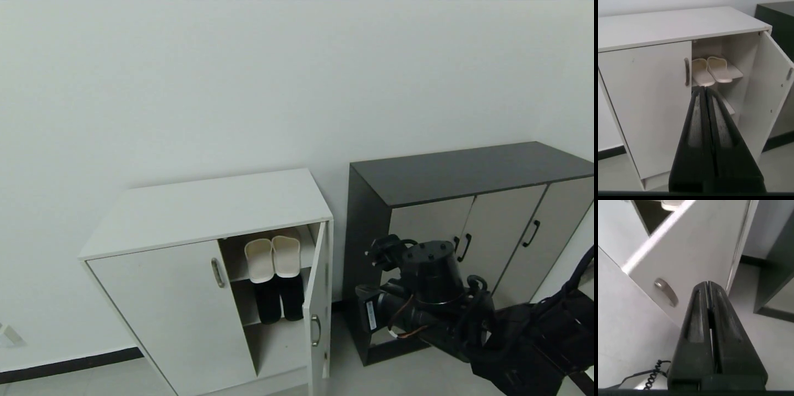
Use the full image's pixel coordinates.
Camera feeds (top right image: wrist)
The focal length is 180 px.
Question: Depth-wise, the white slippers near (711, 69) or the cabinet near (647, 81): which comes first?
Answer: cabinet

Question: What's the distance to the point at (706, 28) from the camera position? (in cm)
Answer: 50.8

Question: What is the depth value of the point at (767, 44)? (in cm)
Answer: 56.8

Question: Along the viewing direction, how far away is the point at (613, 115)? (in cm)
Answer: 52.0

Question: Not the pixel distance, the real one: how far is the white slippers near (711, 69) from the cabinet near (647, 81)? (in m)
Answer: 0.297

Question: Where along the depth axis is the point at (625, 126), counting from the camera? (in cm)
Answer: 56.5

